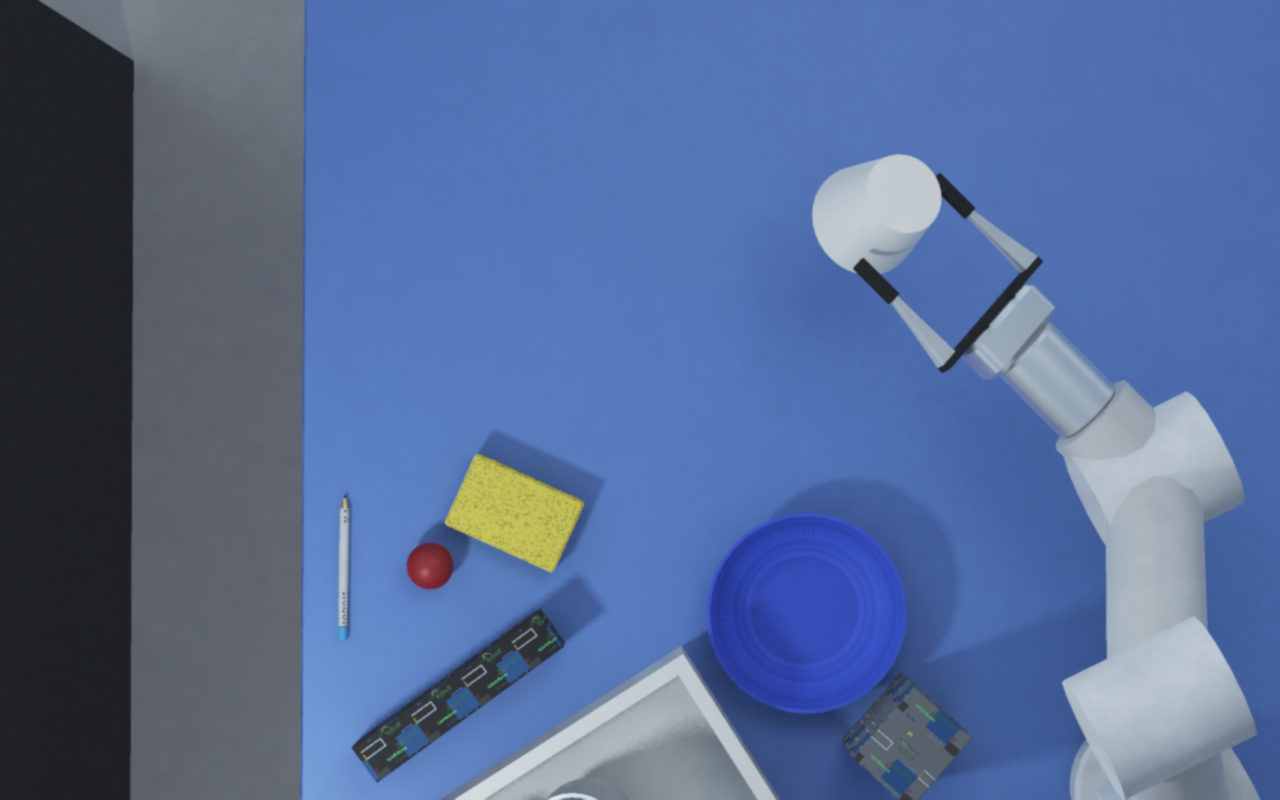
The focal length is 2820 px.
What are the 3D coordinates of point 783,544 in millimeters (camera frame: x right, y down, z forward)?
(121, 122, 2380)

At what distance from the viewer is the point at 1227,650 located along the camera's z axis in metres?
2.39

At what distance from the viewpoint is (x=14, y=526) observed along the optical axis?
2.69m

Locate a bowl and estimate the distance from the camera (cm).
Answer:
[806,613], 238.8 cm

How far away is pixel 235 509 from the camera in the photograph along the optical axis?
10.850 feet

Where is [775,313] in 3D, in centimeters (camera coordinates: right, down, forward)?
(11.5, -7.3, 239.0)

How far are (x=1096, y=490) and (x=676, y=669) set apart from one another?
0.39 meters

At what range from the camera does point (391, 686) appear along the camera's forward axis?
2.39 metres

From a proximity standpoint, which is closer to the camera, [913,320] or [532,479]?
[913,320]

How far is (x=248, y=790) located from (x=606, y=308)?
1147 mm

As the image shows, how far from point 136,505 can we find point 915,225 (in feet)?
4.75

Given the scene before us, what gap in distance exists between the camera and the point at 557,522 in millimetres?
2365

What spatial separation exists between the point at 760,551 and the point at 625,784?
22.9 centimetres

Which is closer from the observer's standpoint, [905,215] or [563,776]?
[905,215]

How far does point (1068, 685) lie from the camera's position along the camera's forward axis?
2.03m

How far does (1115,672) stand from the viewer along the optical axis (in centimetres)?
201.8

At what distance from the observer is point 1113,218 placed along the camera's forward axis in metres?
2.39

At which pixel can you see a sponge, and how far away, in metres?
[514, 512], 2.365 metres

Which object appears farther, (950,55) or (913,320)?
(950,55)
